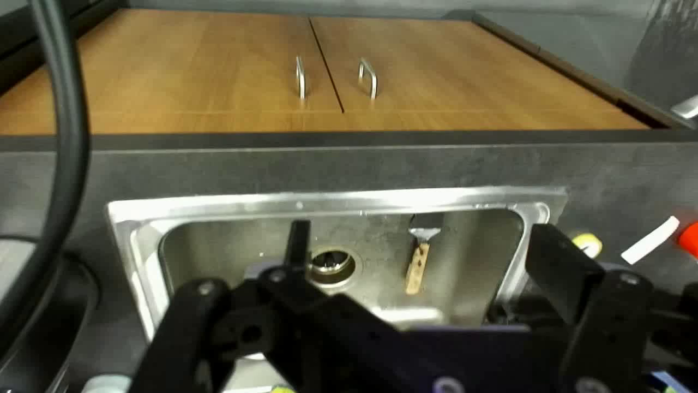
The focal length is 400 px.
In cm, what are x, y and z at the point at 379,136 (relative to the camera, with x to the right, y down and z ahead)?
(3.1, -6.4, 42.5)

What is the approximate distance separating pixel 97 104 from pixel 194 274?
25.4 cm

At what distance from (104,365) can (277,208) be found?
371 millimetres

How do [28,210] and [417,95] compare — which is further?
[417,95]

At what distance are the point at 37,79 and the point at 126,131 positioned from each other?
0.32 meters

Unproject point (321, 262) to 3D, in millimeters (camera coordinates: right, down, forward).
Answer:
(-44, 103, 630)

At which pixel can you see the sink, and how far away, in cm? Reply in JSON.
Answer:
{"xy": [337, 203], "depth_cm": 43.8}

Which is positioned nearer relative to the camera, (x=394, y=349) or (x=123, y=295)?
(x=394, y=349)

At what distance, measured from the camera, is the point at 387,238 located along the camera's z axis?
0.60m

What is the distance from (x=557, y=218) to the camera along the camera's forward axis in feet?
1.66

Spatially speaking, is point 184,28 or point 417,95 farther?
point 184,28

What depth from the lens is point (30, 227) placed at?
1.374 ft

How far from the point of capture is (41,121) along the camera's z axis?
19.81 inches

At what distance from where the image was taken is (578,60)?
71.4 cm

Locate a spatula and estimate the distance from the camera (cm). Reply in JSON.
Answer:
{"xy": [417, 267], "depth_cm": 62.7}

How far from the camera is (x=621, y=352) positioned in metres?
0.08

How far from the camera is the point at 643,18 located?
3.748 feet

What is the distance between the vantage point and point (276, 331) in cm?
11.6

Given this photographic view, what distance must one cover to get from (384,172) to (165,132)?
0.816 feet
